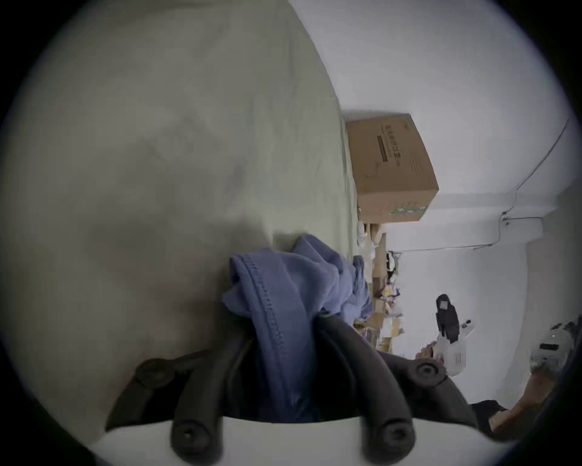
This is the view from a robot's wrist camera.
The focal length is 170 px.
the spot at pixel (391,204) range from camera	0.9 m
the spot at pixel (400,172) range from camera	0.8 m
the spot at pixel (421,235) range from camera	2.6 m
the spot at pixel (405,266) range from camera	2.7 m
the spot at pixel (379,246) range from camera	1.8 m
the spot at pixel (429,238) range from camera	2.5 m
